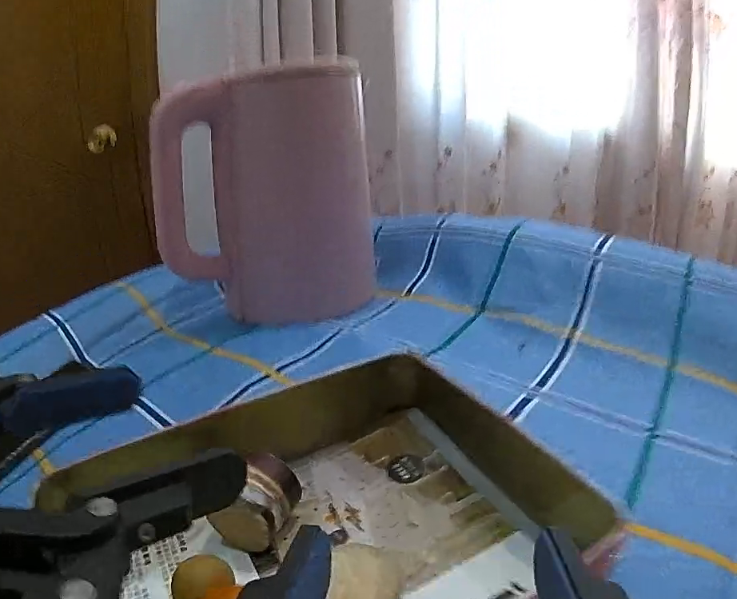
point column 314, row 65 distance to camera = 345 mm
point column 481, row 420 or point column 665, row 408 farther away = point column 665, row 408
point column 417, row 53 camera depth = 967 mm
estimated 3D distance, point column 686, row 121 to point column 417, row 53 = 852 mm
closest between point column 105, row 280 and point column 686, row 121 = point column 105, row 280
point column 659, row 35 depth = 1020 mm
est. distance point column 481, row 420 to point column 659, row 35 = 1342 mm
